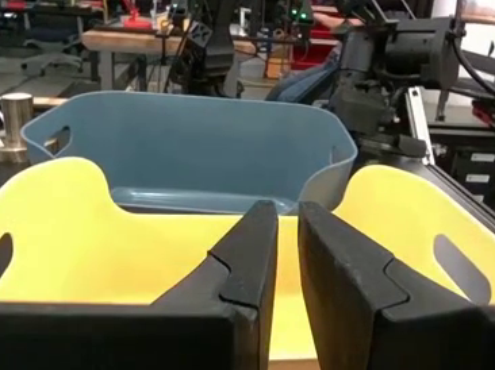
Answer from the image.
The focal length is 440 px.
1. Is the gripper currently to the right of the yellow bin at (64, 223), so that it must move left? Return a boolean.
True
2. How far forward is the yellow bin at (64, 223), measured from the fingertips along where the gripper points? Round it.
7 in.
